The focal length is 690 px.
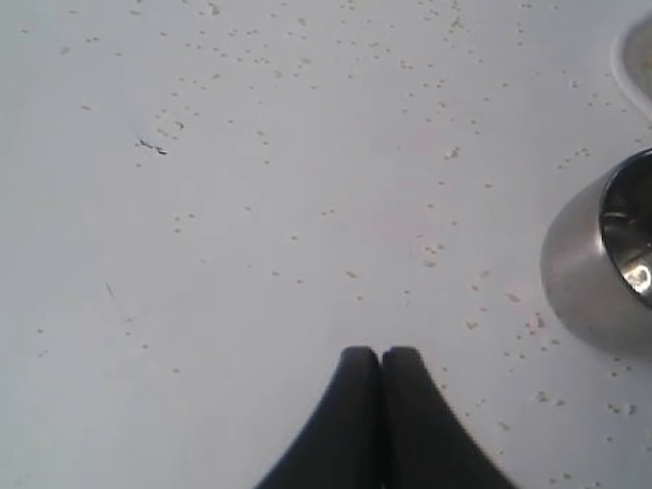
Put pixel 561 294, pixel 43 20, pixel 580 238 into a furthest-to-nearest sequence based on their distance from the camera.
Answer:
pixel 43 20 → pixel 561 294 → pixel 580 238

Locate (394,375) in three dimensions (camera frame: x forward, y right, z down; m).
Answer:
(0.104, 0.010, 0.020)

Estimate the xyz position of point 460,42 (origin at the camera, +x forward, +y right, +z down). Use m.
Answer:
(0.360, 0.072, -0.108)

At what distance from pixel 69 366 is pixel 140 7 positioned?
184 millimetres

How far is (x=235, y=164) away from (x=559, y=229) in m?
0.15

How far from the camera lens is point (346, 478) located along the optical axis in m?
0.08

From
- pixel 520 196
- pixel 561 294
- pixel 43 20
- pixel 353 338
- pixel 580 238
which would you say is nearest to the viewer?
pixel 580 238

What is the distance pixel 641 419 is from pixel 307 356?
5.86 inches

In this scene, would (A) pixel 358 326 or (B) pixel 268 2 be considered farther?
(B) pixel 268 2

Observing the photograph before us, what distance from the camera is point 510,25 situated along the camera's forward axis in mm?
365

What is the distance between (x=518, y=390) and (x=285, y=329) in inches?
4.20

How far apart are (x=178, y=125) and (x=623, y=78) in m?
0.23

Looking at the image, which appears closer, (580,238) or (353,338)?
(580,238)

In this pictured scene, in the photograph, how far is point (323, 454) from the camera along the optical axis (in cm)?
8.3

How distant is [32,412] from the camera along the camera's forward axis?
0.974 feet

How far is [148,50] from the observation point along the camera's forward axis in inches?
13.92

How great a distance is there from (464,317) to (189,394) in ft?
0.41

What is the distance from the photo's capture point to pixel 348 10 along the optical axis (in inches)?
14.37

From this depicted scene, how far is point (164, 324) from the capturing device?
30.9cm

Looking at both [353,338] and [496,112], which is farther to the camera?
[496,112]

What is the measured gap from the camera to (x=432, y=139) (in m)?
0.34

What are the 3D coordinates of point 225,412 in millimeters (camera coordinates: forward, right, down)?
(298, -42, 71)

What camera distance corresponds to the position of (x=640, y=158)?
25.0 cm
